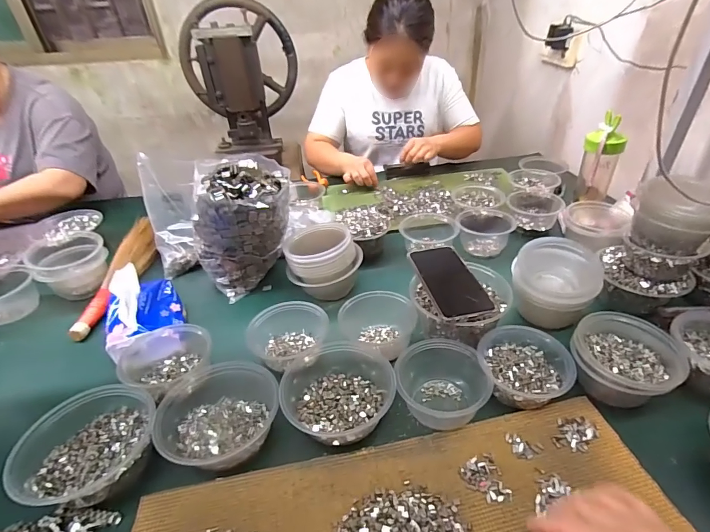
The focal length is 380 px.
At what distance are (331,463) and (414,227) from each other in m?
0.485

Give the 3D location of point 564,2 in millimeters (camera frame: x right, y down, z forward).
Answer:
(620, -778, 1115)

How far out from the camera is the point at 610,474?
392 mm

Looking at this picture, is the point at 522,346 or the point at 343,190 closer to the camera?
the point at 522,346

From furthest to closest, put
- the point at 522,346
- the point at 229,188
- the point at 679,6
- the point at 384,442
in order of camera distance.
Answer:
the point at 679,6
the point at 229,188
the point at 522,346
the point at 384,442

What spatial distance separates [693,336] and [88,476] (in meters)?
0.774

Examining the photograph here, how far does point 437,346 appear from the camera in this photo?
0.486m

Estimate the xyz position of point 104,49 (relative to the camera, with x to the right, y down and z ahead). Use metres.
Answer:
(-0.932, -0.811, 1.486)

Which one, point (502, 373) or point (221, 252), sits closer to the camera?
point (502, 373)

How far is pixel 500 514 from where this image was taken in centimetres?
37.0

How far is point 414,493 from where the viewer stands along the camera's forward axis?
0.392 meters

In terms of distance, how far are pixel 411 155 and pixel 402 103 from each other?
21.1cm

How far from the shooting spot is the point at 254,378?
0.505 metres

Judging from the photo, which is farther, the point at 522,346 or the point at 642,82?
the point at 642,82

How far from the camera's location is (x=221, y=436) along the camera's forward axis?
447 mm

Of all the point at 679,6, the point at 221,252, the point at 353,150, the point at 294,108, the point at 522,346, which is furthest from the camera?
the point at 294,108

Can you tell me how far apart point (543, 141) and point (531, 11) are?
410 mm

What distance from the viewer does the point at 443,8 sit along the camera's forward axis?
1625 mm

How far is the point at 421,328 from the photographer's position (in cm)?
58.7

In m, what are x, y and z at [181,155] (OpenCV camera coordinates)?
(-0.796, -0.511, 1.815)

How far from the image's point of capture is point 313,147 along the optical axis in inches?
44.58

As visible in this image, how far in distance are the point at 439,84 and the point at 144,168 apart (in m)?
0.809

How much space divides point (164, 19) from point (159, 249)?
119.6 centimetres
